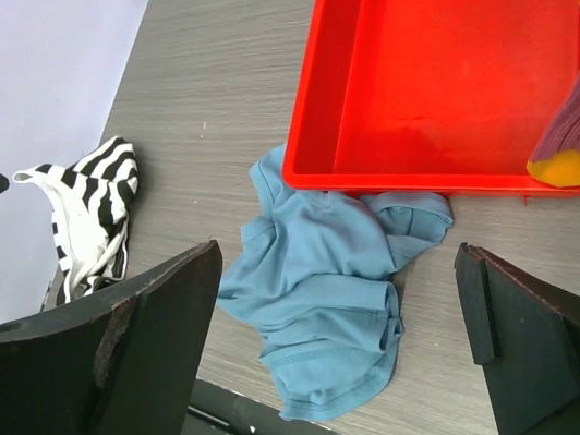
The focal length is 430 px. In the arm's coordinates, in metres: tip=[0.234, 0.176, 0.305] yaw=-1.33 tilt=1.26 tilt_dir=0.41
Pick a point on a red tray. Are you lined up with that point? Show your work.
Red tray: pixel (445, 49)
Where the gripper would land, going straight down: (486, 322)
Error right in the picture ≈ -0.012 m
Error up in the picture ≈ 0.299 m
Picture right, in the arm's axes = (cos(yaw), sin(yaw)) = (cos(-1.33), sin(-1.33)) = (0.238, -0.971)
Picture up, in the arm's axes = (-sin(yaw), cos(yaw)) = (0.971, 0.238)
Move = error right · picture right + error up · picture up = -0.012 · (0.238, -0.971) + 0.299 · (0.971, 0.238) = (0.287, 0.083) m
New position = tip + move = (0.234, 0.176) + (0.287, 0.083) = (0.521, 0.259) m
Distance to move = √(0.287² + 0.083²) = 0.299 m
Lined up (within 0.02 m)? 0.299 ≥ 0.02, so no
